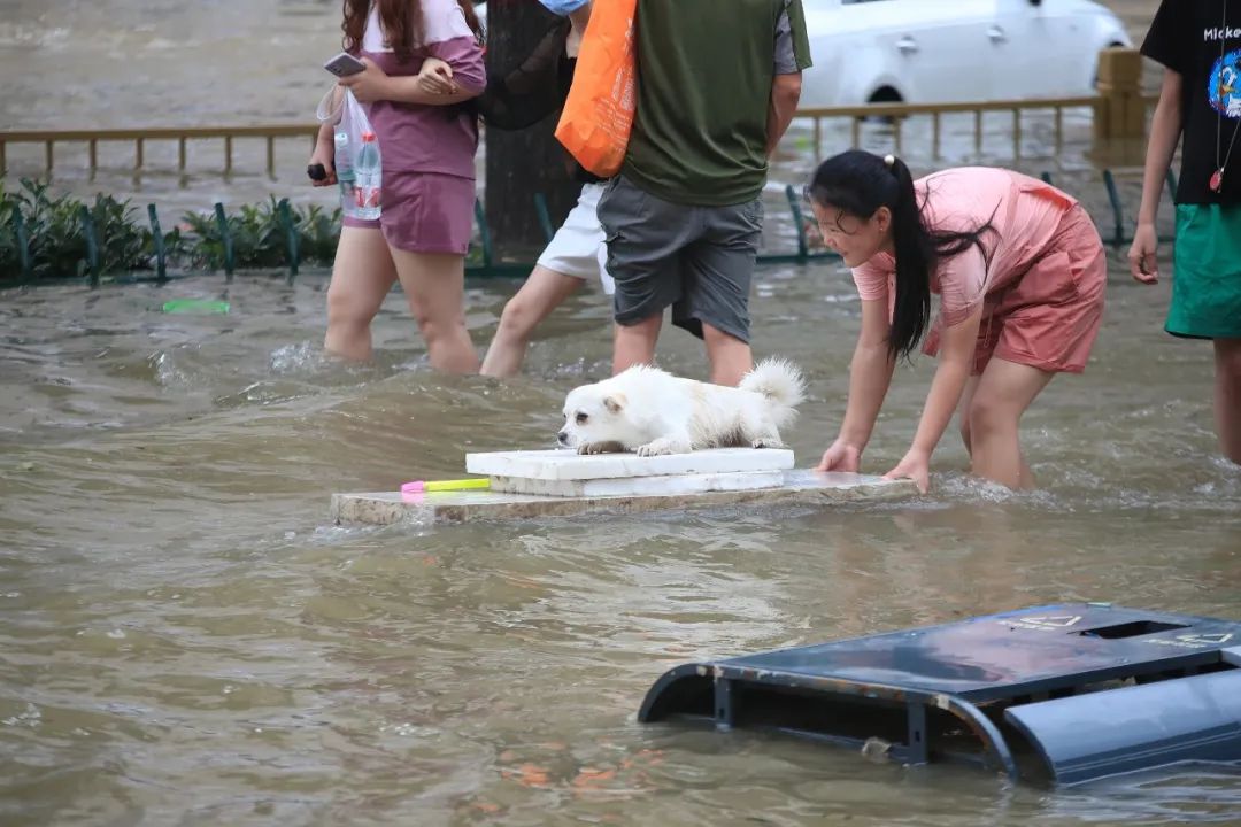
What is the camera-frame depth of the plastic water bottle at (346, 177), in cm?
1559.4
